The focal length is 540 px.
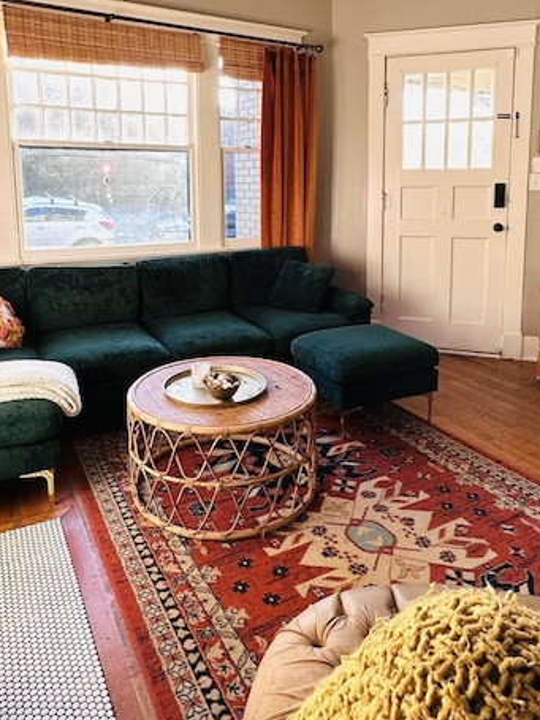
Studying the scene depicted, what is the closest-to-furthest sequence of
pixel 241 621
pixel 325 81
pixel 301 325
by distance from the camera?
pixel 241 621
pixel 301 325
pixel 325 81

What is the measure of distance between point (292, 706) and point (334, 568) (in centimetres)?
92

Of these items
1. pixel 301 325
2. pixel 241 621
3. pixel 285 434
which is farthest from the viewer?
pixel 301 325

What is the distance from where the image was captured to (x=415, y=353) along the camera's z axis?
2.84m

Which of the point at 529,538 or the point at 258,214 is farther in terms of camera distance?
the point at 258,214

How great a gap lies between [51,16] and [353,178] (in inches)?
94.5

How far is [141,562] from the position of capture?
2086 millimetres

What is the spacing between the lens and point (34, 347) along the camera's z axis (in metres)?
2.96

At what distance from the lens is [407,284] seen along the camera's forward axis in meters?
4.18

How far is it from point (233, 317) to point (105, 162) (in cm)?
135

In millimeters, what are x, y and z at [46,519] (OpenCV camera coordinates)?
(-885, 594, 2317)

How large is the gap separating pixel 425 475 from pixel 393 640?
202cm

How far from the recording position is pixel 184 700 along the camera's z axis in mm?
1613

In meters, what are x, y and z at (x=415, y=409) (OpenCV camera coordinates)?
(0.85, 0.24, 3.25)

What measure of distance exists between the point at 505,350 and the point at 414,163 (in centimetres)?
157

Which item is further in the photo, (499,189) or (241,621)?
(499,189)

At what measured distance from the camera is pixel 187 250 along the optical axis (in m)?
3.81

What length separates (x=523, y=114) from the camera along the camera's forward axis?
3522 mm

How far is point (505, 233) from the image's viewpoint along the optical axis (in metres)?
3.81

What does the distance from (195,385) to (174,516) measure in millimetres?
510

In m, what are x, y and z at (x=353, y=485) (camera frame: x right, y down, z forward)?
(0.37, 0.51, 2.50)

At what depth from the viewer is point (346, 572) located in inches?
79.1

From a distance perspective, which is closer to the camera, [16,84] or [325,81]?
[16,84]
